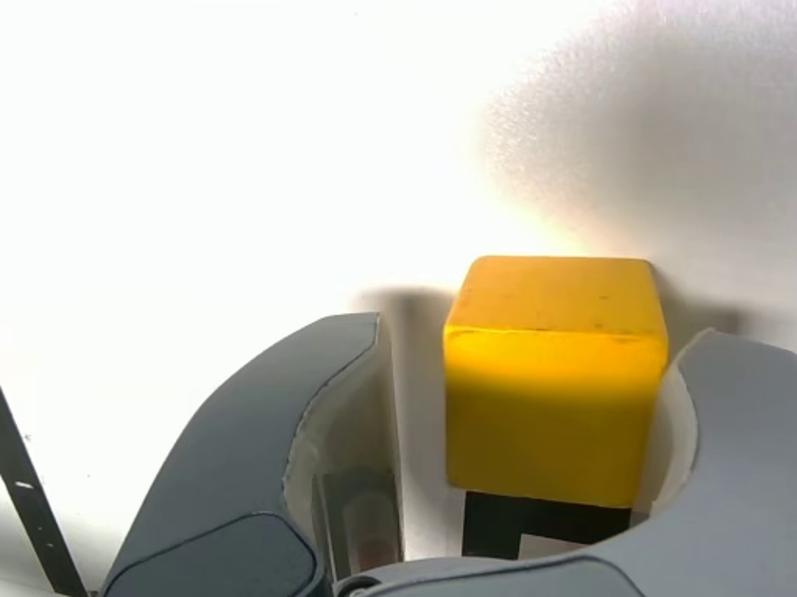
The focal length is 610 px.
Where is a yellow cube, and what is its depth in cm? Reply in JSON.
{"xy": [554, 342], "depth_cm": 10.7}
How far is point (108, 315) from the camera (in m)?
0.190
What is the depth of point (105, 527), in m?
0.247
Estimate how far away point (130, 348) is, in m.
0.195
